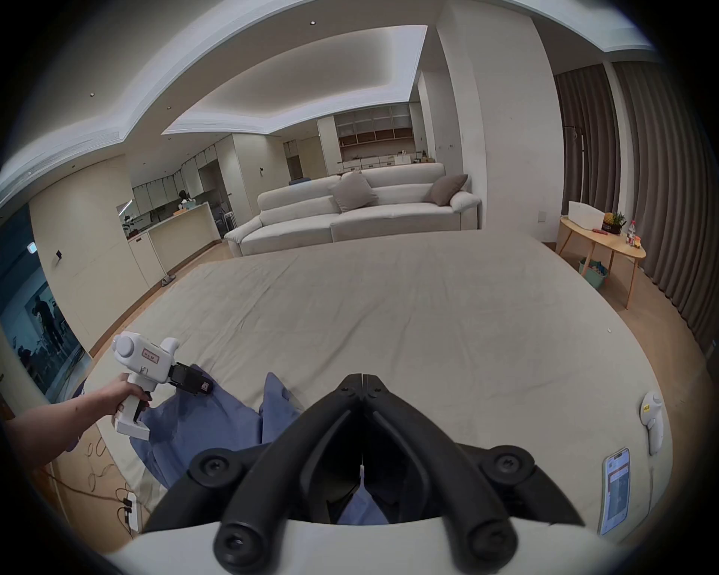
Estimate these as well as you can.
Let me know the depth of the spot at <358, 274>. No need to be exact. Tell me briefly.

Close to 2 ft.

Could you check which is nearer to the camera, the spot at <240, 132> or the spot at <532, 183>? Tell me briefly.

The spot at <532, 183>, by the look of it.

Figure out whether the spot at <325, 181> or the spot at <441, 411> is nearer the camera. Tell me briefly.

The closer one is the spot at <441, 411>.

Does the camera see the spot at <190, 356> from a shorter distance than the spot at <197, 178>? (Y/N)

Y

